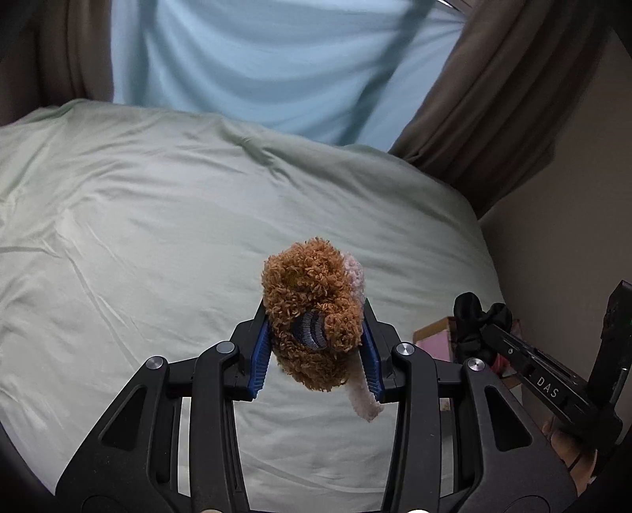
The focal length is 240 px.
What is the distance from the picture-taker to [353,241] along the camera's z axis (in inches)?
20.45

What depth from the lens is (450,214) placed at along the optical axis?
684mm

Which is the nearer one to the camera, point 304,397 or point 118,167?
point 304,397

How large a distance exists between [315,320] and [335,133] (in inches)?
36.87

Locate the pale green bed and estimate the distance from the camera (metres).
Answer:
(138, 237), 0.352 metres

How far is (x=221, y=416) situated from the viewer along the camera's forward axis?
4.8cm

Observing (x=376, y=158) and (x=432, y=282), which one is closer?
(x=432, y=282)

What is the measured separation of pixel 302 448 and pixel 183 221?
436mm

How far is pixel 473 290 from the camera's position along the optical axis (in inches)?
22.77

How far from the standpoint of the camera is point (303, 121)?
841 mm

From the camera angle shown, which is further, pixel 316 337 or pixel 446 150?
pixel 446 150

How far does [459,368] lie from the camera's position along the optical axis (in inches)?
2.64

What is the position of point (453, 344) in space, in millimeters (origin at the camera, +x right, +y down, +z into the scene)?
(236, 168, 347)

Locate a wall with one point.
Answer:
(573, 197)

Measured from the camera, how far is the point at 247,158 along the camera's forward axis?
537mm

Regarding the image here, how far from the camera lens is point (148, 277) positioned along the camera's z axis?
1.079ft

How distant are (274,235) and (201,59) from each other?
70.4 cm

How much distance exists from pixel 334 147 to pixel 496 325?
567 mm

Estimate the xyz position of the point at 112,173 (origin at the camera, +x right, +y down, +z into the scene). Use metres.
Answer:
(-0.450, -0.164, 0.383)
